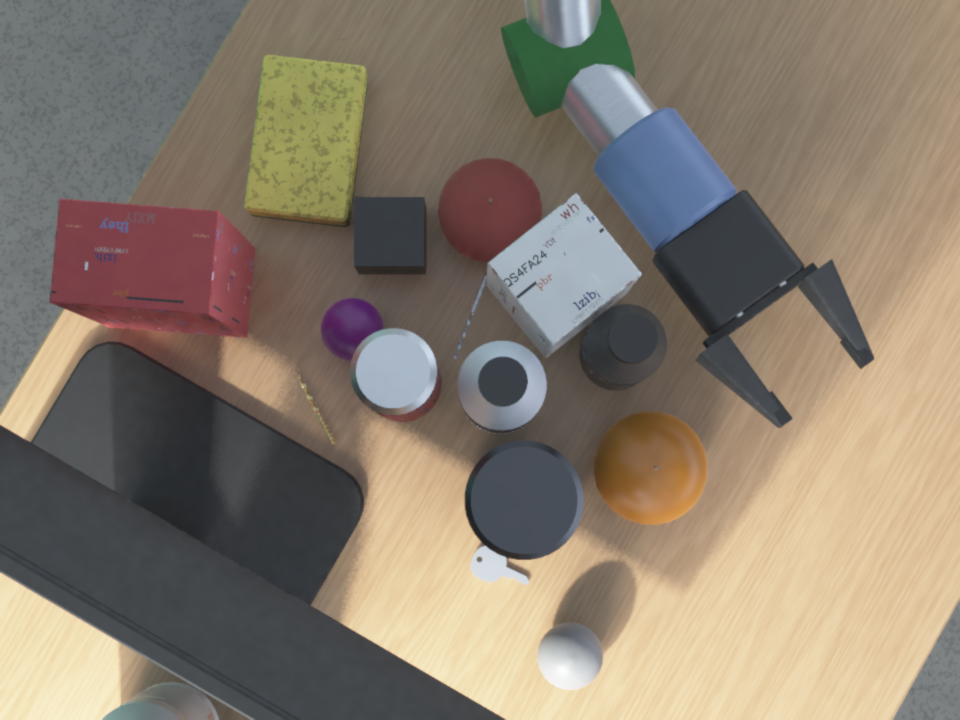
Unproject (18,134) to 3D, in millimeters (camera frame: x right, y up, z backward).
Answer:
(-510, 249, -1868)

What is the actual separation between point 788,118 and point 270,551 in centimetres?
46.4

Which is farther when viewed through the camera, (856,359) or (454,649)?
(454,649)

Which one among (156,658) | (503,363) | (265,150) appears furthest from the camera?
(265,150)

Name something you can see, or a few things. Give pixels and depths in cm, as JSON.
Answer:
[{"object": "key", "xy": [493, 567], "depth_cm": 114.6}]

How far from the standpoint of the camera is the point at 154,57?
1.874 m

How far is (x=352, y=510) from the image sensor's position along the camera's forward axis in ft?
3.746

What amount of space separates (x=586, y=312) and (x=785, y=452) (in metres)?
0.206

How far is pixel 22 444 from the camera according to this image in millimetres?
1030

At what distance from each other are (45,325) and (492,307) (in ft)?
2.772

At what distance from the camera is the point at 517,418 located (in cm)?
104.9

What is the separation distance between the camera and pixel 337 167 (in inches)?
44.85

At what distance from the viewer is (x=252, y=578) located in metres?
1.024

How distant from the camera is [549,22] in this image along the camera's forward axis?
3.482 feet

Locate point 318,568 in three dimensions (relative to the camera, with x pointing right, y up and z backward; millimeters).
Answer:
(-109, -141, -1139)

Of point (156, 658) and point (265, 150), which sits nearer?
point (156, 658)

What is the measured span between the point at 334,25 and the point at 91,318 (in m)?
0.268

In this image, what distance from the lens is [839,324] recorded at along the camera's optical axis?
1063 millimetres
